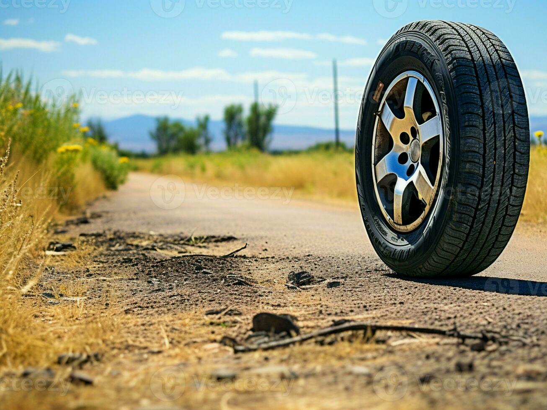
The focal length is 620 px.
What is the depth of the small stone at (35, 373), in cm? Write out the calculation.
Endpoints: (21, 373), (54, 373)
Real size ≈ 12.9 cm
Size in pixels = 54 − 21 = 33 px
Depth = focal length × real size ÷ size in pixels = 620 × 12.9 ÷ 33 = 242.4 cm
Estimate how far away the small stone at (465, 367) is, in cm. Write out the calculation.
Endpoints: (454, 366), (474, 366)
Real size ≈ 7.4 cm
Size in pixels = 474 − 454 = 20 px
Depth = focal length × real size ÷ size in pixels = 620 × 7.4 ÷ 20 = 229.4 cm
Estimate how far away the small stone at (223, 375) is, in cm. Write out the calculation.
Endpoints: (211, 375), (237, 374)
Real size ≈ 9.6 cm
Size in pixels = √((237 − 211)² + (375 − 374)²) = 26 px
Depth = focal length × real size ÷ size in pixels = 620 × 9.6 ÷ 26 = 228.9 cm
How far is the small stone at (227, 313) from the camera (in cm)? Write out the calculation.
Endpoints: (205, 312), (241, 312)
Real size ≈ 20.5 cm
Size in pixels = 241 − 205 = 36 px
Depth = focal length × real size ÷ size in pixels = 620 × 20.5 ÷ 36 = 353.1 cm
